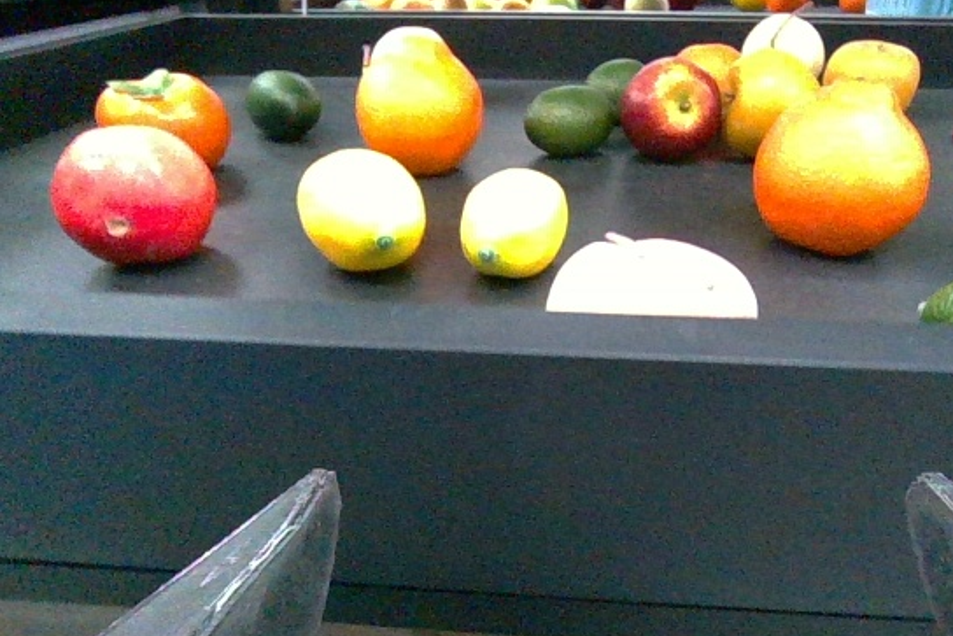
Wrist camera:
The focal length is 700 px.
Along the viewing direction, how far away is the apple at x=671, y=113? approximately 54 cm
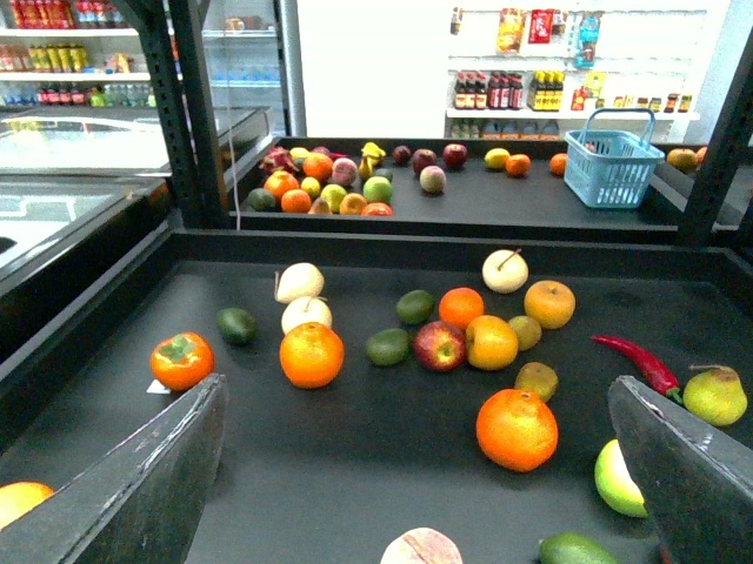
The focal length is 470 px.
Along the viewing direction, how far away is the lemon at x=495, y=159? approximately 169 cm
